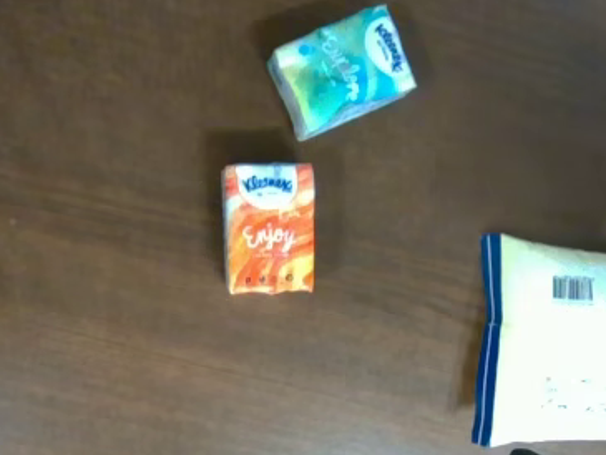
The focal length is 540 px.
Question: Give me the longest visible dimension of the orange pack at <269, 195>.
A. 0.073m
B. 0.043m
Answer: A

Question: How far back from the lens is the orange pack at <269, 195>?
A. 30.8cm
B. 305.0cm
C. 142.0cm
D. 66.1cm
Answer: A

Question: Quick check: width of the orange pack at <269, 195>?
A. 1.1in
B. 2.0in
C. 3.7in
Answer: B

